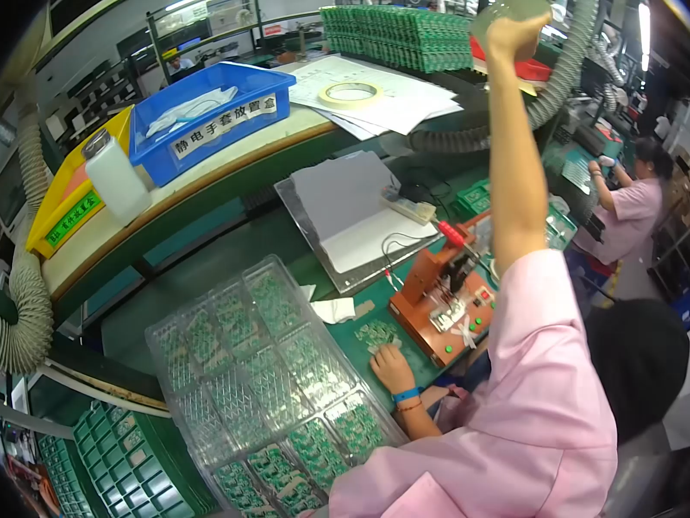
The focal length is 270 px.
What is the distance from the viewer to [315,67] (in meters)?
0.466

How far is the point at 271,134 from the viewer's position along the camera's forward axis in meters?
0.331

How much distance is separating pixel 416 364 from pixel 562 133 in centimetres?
179.8

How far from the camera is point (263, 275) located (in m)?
0.627

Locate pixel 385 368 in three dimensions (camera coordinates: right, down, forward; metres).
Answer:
(0.084, 0.233, 0.529)

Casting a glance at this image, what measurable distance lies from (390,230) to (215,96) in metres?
0.601

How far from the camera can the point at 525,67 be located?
1.851 feet

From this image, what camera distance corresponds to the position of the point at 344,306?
0.691 meters

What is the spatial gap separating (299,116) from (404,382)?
54.0 cm

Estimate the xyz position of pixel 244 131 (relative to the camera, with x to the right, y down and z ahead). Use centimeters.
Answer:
(-14.0, -17.8, 32.1)

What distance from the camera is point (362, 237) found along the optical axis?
0.793 metres

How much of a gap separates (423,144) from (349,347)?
27.44 inches

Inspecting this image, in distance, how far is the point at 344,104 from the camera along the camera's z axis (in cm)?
36.2

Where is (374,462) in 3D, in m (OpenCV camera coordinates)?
(0.029, 0.211, 0.218)

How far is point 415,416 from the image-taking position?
18.90 inches

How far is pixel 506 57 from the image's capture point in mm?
193

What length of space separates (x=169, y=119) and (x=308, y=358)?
0.585m
